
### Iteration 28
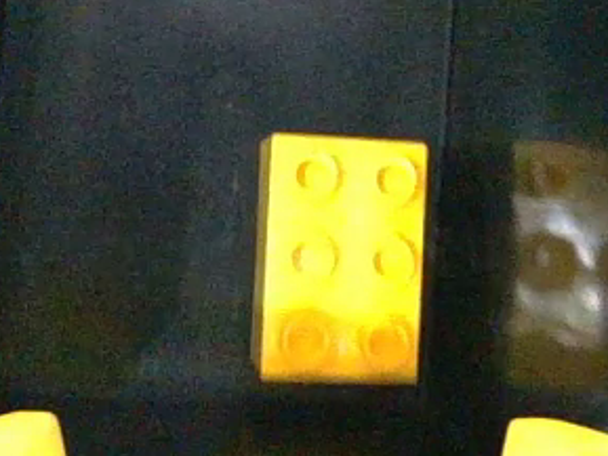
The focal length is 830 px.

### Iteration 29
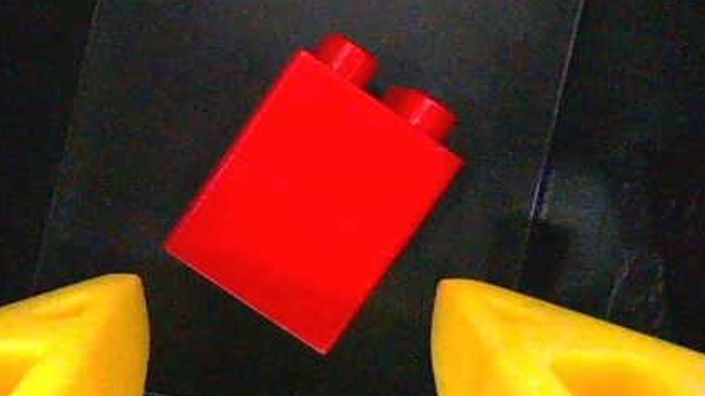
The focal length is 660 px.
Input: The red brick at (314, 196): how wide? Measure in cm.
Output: 3.1
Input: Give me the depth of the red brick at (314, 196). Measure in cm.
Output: 10.1
